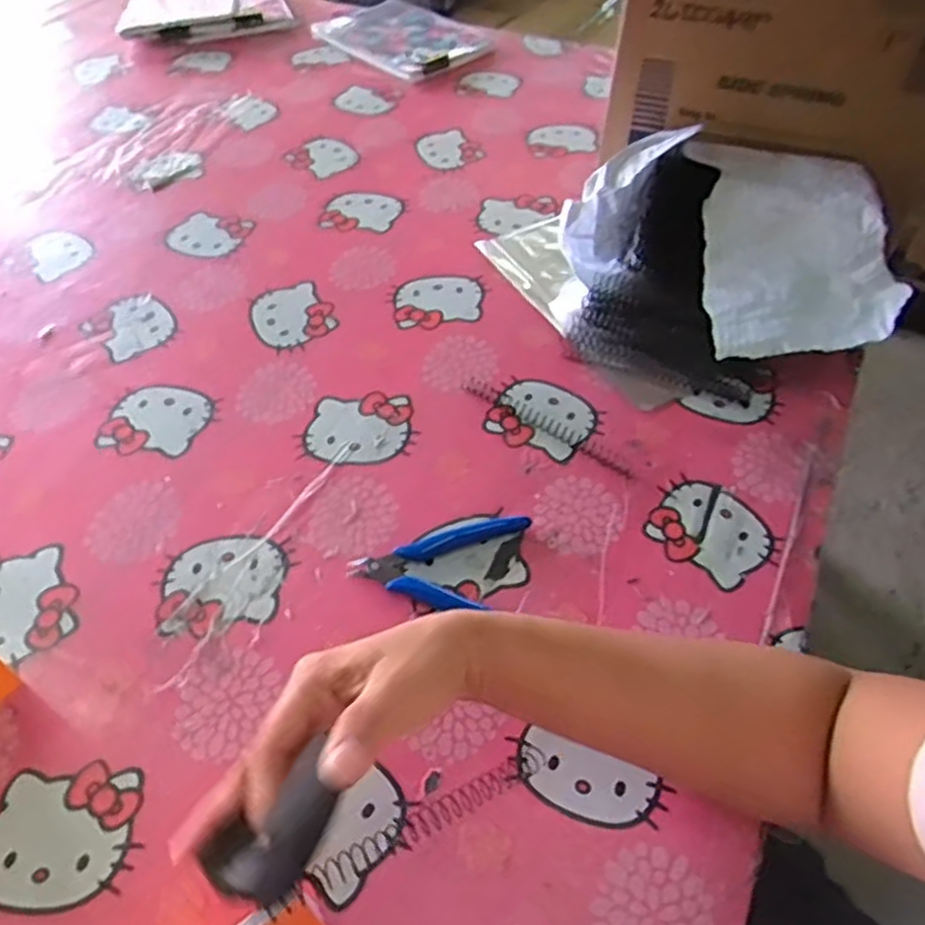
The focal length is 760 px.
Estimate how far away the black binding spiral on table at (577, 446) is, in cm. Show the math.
Endpoints: (468, 385), (635, 479)
Real span: about 14.9 cm
Apparent span = sqrt((635 - 468)^2 + (479 - 385)^2) = 192 px
Depth = focal length * real span / apparent span = 760 * 14.9 / 192 = 59.0 cm
